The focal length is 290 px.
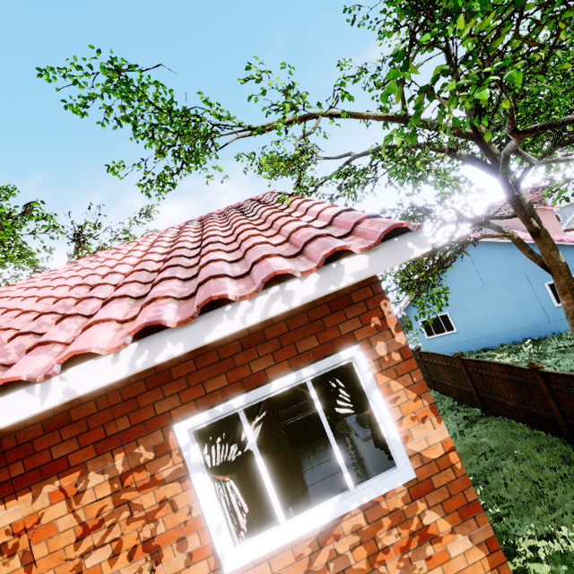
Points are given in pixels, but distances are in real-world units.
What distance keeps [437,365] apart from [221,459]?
13.3m

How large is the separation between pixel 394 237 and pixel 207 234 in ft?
9.97

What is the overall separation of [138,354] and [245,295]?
0.96 meters

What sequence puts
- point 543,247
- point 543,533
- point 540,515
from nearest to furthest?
point 543,533
point 540,515
point 543,247

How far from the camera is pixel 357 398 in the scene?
311 cm

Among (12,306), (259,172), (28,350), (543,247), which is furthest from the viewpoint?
(259,172)

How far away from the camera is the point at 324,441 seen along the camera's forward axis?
235 inches

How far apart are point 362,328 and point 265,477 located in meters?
1.76

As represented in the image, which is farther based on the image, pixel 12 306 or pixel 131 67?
pixel 131 67

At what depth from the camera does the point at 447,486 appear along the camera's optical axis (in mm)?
2875

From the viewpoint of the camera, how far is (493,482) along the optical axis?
7809 mm

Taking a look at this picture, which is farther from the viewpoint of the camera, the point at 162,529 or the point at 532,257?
the point at 532,257

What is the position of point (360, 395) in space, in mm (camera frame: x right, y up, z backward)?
(795, -1170, -3082)

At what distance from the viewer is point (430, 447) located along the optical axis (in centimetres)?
292

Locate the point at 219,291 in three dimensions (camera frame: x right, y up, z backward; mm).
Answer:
(-553, -40, -2346)

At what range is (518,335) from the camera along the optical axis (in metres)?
16.7

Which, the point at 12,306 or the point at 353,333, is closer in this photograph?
the point at 353,333

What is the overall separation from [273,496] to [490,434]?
10.3m

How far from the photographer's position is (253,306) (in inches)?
93.8

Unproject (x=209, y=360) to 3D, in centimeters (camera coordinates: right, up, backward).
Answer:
(-78, -75, -290)

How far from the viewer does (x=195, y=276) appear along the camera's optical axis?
326cm

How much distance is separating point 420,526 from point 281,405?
4.89 m

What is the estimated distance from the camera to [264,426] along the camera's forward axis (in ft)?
15.0
